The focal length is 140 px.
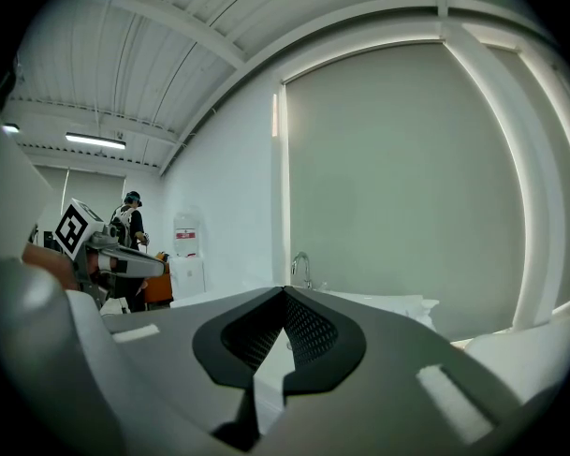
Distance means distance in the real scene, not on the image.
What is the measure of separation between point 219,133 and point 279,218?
4.194 ft

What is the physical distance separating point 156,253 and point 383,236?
4672 millimetres

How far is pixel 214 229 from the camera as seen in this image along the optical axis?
48.77 inches

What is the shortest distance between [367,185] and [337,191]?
17.1cm

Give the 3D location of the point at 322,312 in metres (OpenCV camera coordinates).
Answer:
(0.021, 0.048, 0.073)

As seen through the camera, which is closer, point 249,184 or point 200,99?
point 249,184

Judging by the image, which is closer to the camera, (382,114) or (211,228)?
(382,114)

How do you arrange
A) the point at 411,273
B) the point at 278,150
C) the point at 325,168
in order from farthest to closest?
1. the point at 278,150
2. the point at 325,168
3. the point at 411,273

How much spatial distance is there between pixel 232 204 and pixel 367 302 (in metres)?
1.081

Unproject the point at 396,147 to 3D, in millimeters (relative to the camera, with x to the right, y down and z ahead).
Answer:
(605, -429, 576)

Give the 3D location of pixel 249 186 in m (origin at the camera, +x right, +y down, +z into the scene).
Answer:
(-0.254, -0.292, 0.965)

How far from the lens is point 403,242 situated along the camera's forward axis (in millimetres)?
582

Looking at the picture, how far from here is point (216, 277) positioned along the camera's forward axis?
4.029ft

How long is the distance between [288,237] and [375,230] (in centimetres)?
53.9

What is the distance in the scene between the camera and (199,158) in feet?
5.163

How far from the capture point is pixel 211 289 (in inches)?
51.55

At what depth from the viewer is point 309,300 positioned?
8.8cm

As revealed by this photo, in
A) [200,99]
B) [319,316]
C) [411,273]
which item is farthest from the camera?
[200,99]

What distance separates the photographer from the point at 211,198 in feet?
4.236

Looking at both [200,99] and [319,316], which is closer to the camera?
[319,316]

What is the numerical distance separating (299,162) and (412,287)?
3.317ft

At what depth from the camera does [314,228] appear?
2.824 feet

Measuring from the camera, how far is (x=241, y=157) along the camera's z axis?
1042 mm
